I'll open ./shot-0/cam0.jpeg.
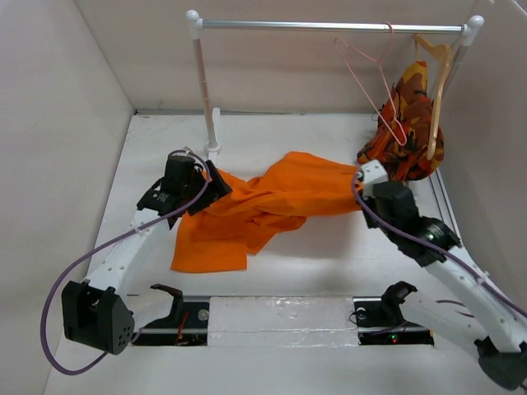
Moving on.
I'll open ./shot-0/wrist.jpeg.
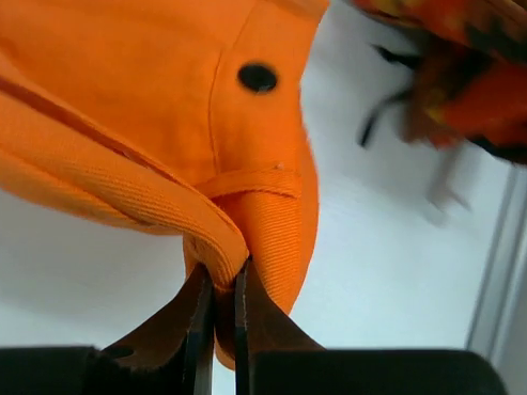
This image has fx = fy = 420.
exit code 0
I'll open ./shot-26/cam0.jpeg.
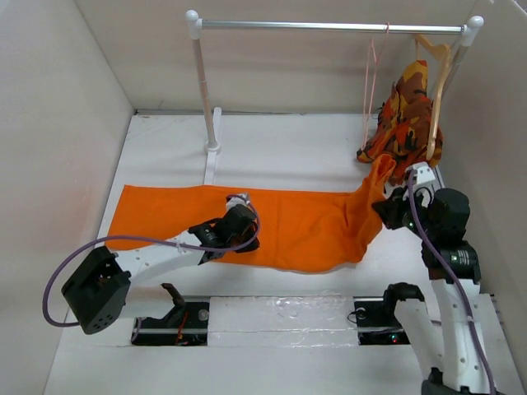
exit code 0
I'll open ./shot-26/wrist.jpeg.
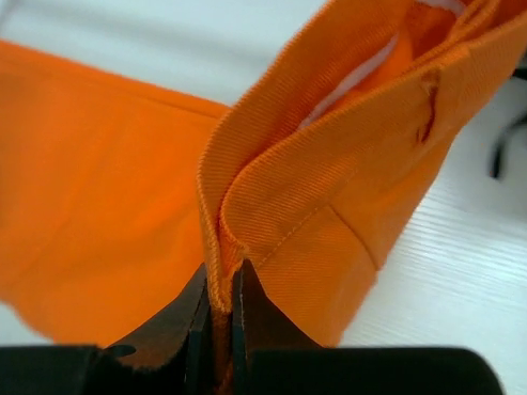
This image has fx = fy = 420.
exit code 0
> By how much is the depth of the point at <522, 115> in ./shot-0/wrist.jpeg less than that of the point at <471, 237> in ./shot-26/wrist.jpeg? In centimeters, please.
6cm.
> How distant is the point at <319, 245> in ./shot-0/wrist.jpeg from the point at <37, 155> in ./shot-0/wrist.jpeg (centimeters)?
27cm.
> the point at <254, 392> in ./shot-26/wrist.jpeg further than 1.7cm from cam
Yep.
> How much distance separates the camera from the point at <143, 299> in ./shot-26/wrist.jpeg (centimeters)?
36cm.
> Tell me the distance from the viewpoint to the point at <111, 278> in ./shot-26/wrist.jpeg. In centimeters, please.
37cm.
